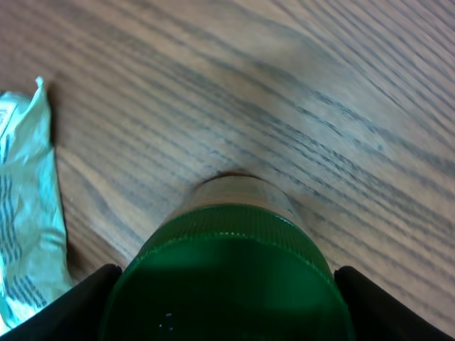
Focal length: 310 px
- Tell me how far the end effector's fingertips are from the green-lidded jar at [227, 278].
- 24 mm
